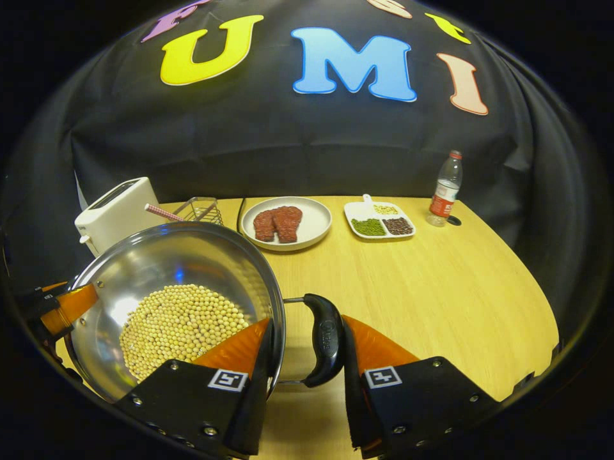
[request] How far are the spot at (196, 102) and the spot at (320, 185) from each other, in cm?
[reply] Roughly 48.0 centimetres in a straight line.
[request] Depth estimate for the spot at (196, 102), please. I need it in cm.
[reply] I'd say 41.2 centimetres.
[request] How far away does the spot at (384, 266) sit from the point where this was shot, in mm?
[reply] It's 364 millimetres away.
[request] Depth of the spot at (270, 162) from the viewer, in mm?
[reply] About 552 millimetres from the camera.
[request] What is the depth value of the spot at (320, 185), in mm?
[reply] Roughly 597 millimetres from the viewpoint.
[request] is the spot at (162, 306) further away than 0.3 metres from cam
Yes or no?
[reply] No.
